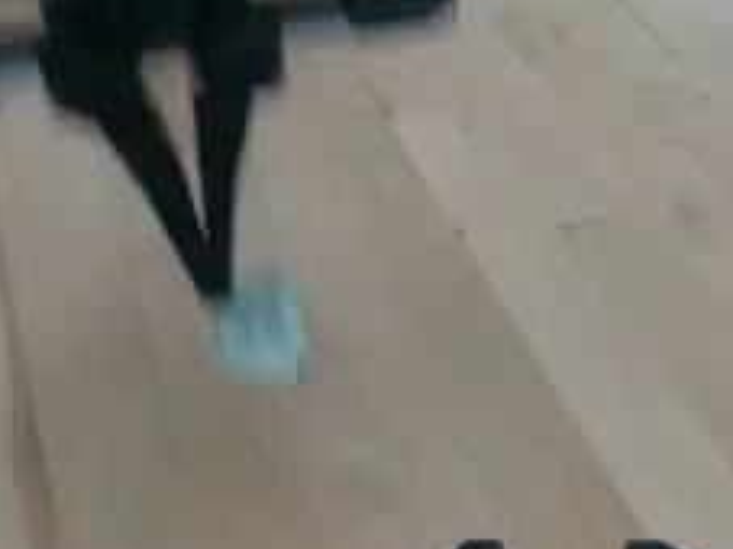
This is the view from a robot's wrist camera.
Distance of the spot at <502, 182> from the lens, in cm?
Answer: 49.9 centimetres
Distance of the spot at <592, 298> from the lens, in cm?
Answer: 44.0 centimetres
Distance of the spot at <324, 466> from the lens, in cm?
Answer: 36.6 centimetres
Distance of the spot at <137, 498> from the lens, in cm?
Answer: 35.2 centimetres
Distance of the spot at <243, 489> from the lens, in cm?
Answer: 35.7 centimetres
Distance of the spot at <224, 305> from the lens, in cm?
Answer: 36.8 centimetres
